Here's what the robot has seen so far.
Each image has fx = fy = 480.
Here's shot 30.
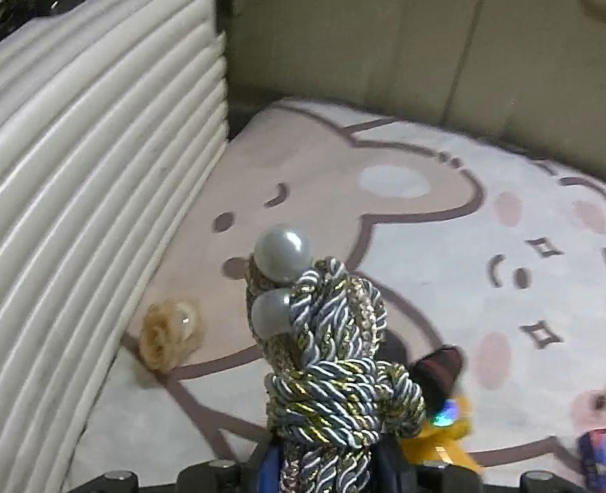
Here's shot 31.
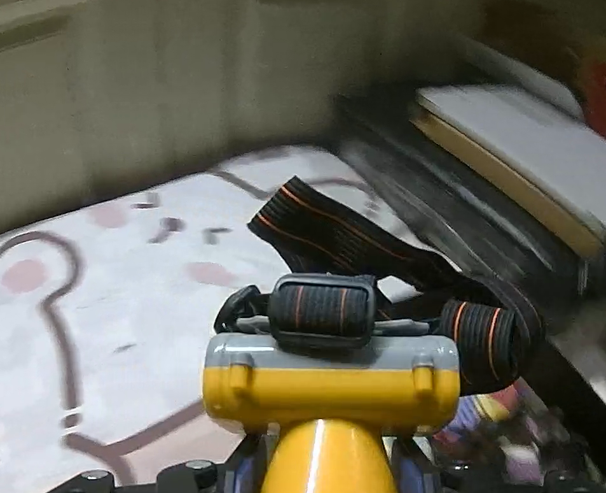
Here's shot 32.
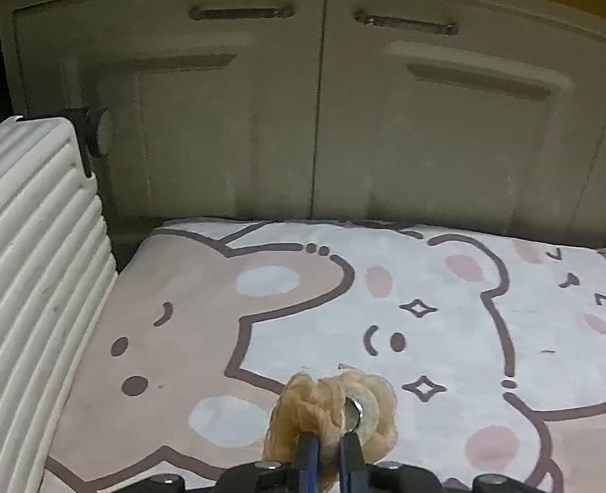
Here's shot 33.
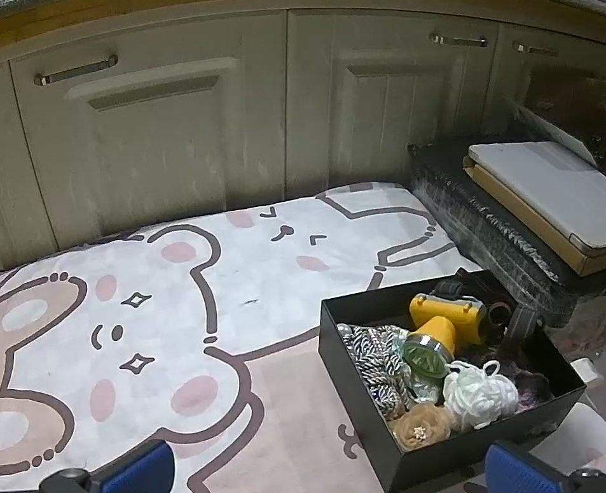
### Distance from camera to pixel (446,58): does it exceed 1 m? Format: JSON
{"answer": false}

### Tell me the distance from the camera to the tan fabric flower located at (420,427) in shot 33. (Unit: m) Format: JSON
{"answer_m": 0.343}

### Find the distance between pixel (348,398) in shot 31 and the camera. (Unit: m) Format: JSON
{"answer_m": 0.113}

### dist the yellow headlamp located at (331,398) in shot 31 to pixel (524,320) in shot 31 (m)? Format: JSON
{"answer_m": 0.074}

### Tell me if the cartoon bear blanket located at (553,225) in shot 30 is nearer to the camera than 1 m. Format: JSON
{"answer": true}

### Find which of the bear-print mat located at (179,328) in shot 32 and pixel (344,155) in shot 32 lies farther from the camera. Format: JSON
{"answer": "pixel (344,155) in shot 32"}

